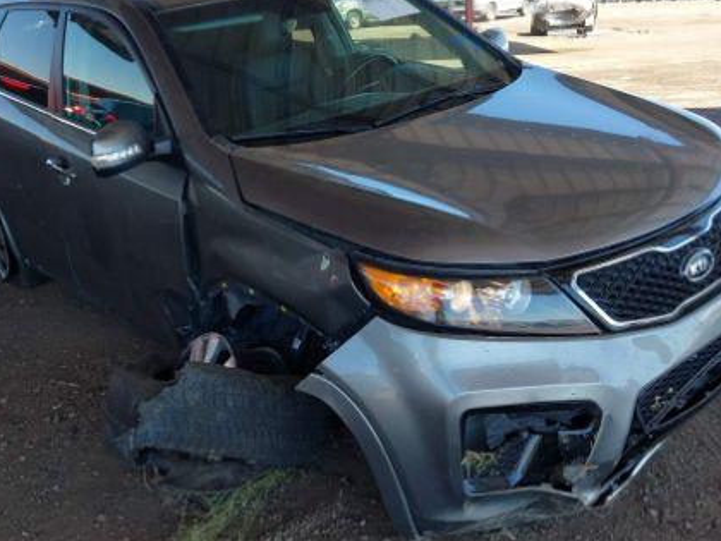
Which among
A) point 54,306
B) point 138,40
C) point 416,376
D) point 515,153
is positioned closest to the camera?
point 416,376

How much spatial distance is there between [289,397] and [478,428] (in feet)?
2.23

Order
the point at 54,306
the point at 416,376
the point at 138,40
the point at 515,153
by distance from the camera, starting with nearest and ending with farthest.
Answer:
the point at 416,376 < the point at 515,153 < the point at 138,40 < the point at 54,306

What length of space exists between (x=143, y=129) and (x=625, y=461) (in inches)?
74.9

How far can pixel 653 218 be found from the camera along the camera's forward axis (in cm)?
250

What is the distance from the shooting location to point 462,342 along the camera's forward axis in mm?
2326

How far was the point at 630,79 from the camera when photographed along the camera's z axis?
518 inches

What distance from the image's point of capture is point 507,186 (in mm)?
2574

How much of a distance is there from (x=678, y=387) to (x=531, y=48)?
1882 cm

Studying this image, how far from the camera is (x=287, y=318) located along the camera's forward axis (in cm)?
273

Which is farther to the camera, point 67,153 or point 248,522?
point 67,153

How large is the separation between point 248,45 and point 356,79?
0.47 metres

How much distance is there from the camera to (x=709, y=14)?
3152 centimetres

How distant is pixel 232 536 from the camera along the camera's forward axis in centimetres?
288

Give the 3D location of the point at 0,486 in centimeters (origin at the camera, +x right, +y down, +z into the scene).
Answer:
(-131, 79, 322)

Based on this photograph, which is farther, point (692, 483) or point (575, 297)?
point (692, 483)

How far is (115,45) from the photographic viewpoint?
3494mm

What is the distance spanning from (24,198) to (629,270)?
9.87ft

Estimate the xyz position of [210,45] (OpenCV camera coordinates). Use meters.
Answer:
(-0.58, -0.88, 3.39)

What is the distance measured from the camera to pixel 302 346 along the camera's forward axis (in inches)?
106

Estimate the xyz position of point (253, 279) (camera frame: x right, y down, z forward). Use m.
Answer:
(-0.34, 0.03, 2.79)

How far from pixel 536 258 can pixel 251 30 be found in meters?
1.77

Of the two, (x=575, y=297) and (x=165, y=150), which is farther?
(x=165, y=150)
